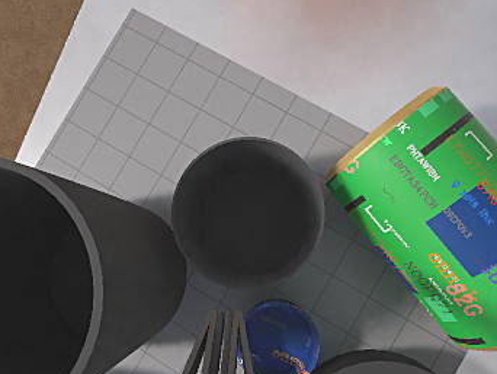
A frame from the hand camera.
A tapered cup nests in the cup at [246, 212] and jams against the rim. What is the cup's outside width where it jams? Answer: 0.068m.
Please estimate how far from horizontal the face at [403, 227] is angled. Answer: 49°.
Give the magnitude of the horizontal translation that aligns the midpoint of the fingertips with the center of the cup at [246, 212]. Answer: 0.039m.
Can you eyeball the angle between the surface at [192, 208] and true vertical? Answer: 2°.
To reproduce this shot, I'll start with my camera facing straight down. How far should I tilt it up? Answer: 10°.
